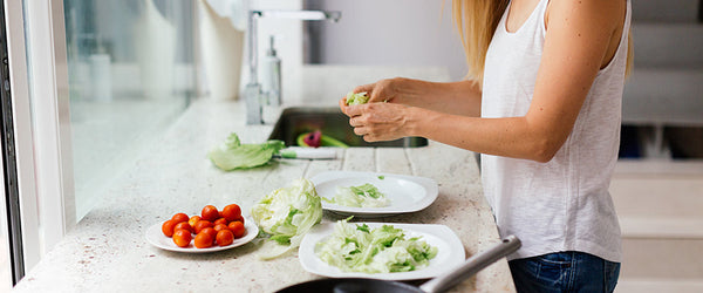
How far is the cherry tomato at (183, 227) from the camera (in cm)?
109.6
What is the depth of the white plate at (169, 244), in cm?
108.6
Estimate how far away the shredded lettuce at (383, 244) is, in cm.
101.7
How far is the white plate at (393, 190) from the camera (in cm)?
141.5
